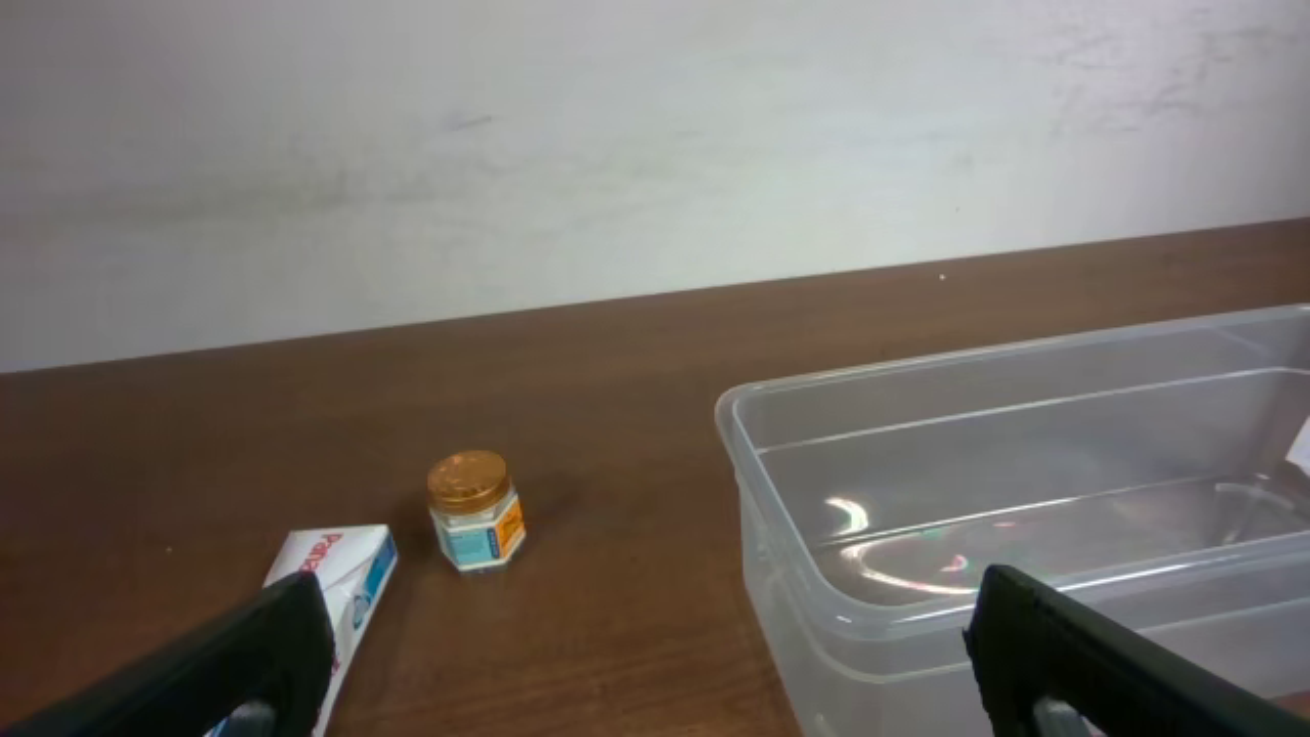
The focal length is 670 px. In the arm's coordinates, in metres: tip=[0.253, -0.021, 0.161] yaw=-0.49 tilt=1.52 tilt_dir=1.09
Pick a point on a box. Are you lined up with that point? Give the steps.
Box: at (1071, 457)
Spot straight below the gripper: below the image
Offset right in the image ≈ 0.202 m
Offset up in the image ≈ 0.206 m
Image right, in the arm's axes = (cos(yaw), sin(yaw)) = (cos(-0.49), sin(-0.49)) = (0.882, -0.471)
Image up, in the arm's axes = (-sin(yaw), cos(yaw)) = (0.471, 0.882)
Move = offset right × image right + offset up × image up = 0.202 × (0.882, -0.471) + 0.206 × (0.471, 0.882) = (0.275, 0.087) m
Target = tip + move = (0.253, -0.021) + (0.275, 0.087) = (0.528, 0.066) m
Length of the move = √(0.275² + 0.087²) = 0.288 m
Lined up (within 0.02 m)? 0.288 ≥ 0.02, so no
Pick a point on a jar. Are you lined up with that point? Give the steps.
Jar: at (475, 510)
Spot straight below the gripper: below the image
Offset right in the image ≈ -0.095 m
Offset up in the image ≈ 0.178 m
Image right, in the arm's axes = (cos(yaw), sin(yaw)) = (cos(-0.49), sin(-0.49)) = (0.882, -0.471)
Image up, in the arm's axes = (-sin(yaw), cos(yaw)) = (0.471, 0.882)
Move = offset right × image right + offset up × image up = -0.095 × (0.882, -0.471) + 0.178 × (0.471, 0.882) = (0.000, 0.202) m
Target = tip + move = (0.253, -0.021) + (0.000, 0.202) = (0.253, 0.181) m
Length of the move = √(0.000² + 0.202²) = 0.202 m
Lined up (within 0.02 m)? 0.202 ≥ 0.02, so no
